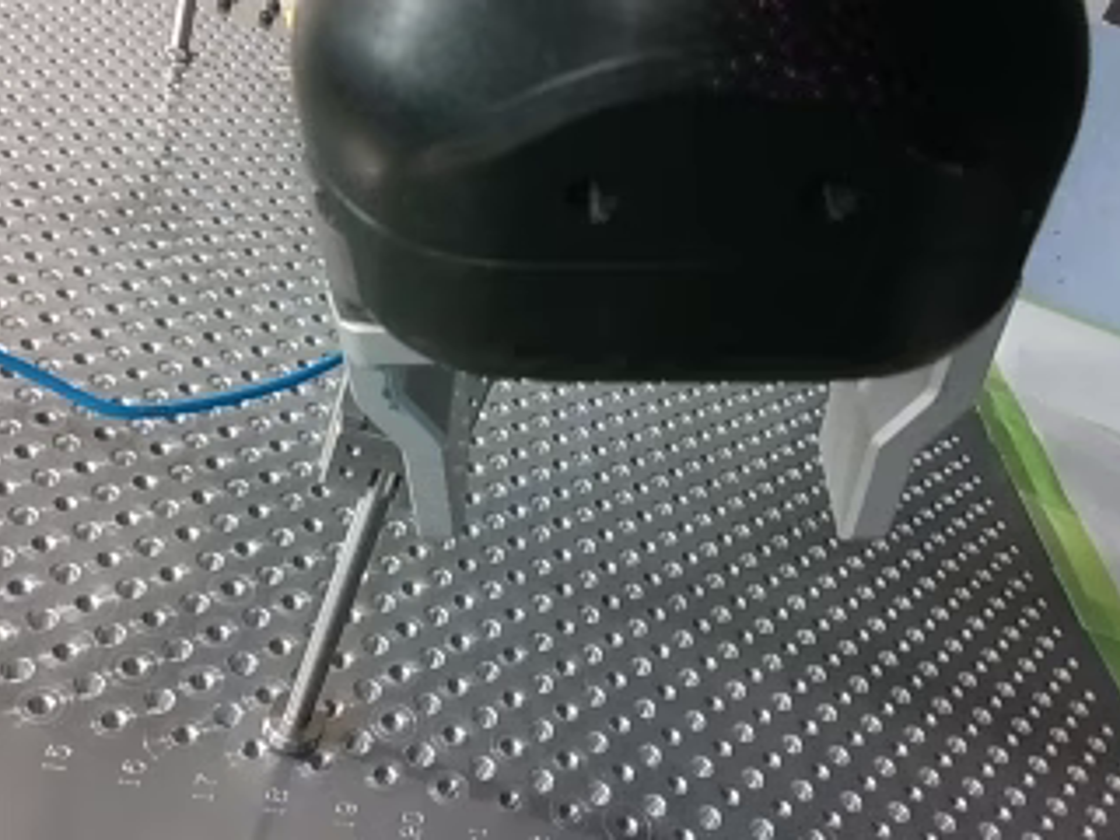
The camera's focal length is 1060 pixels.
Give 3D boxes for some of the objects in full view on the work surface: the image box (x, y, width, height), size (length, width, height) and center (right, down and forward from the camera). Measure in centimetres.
metal post: [266, 472, 133, 280]; [1.2, 1.0, 10.6]; [-6.5, 5.7, 29.3] cm

